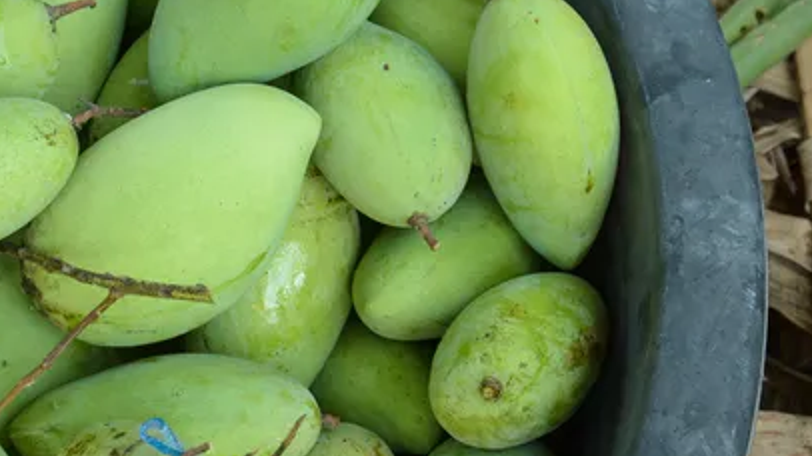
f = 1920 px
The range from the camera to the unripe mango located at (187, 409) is 74.3 centimeters.
